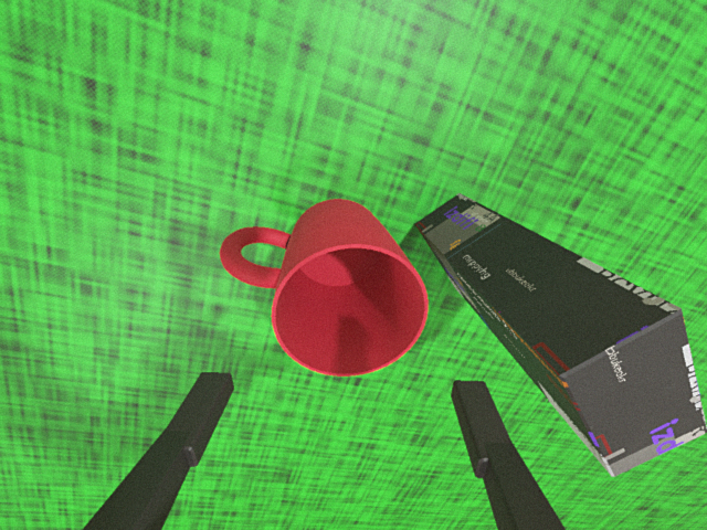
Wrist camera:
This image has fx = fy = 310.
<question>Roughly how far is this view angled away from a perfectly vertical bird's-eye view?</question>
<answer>26 deg</answer>
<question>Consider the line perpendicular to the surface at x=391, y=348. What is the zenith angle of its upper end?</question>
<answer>90 deg</answer>
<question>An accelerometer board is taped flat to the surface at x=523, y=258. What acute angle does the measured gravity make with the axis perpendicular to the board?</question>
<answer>90 deg</answer>
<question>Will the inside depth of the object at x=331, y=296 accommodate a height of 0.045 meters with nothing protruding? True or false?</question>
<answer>true</answer>
